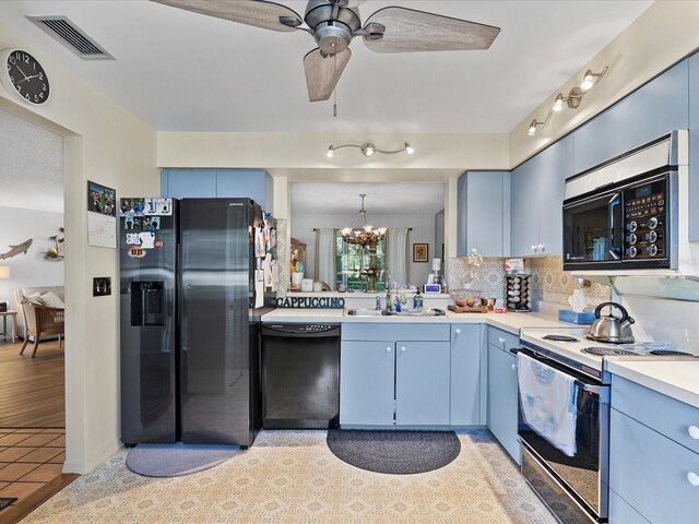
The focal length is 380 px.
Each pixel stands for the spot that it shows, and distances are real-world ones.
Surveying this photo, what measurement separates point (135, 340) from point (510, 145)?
3315 millimetres

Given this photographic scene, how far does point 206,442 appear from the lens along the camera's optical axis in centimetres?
274

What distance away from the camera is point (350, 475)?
7.82ft

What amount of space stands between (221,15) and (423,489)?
2.52 metres

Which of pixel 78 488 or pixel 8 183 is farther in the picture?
pixel 8 183

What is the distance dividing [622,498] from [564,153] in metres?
1.91

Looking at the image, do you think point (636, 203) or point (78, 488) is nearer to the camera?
point (636, 203)

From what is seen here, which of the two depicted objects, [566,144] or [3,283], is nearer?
[566,144]

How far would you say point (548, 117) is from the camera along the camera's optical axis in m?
2.57

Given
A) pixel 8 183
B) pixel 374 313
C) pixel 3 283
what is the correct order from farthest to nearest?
pixel 3 283, pixel 8 183, pixel 374 313

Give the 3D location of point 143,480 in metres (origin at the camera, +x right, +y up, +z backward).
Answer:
(-1.25, -1.33, -2.33)

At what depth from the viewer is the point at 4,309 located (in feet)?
22.1

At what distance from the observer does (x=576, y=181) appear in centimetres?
220

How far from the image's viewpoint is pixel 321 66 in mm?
1613

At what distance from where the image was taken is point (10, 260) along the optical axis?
22.2 ft

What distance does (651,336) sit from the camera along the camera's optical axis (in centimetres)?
198

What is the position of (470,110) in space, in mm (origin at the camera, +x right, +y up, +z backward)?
(889, 1114, -2824)

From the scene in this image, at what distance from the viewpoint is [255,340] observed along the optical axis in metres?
2.87

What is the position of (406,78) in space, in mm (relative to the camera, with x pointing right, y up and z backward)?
(352, 1129, -2354)

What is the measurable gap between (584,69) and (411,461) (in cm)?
265

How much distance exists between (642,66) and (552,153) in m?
0.87

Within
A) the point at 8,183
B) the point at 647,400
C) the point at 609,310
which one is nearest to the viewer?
the point at 647,400

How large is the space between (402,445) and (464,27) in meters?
2.59
